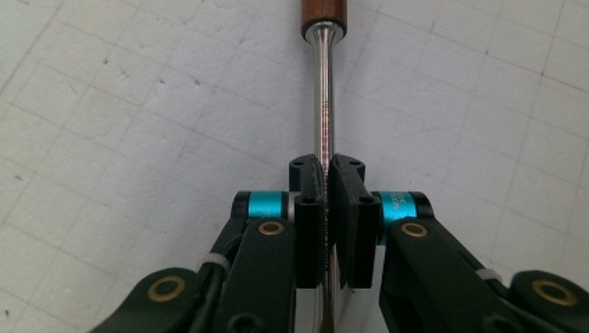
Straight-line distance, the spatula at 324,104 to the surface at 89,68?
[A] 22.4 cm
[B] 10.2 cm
B
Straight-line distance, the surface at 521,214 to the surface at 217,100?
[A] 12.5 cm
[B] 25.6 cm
A
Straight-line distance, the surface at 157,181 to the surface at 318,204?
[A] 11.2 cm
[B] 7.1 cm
B
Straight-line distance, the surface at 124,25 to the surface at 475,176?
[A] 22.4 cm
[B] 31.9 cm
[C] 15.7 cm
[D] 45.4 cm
C
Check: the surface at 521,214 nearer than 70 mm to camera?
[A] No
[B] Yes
A
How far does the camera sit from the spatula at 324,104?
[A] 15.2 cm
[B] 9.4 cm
B
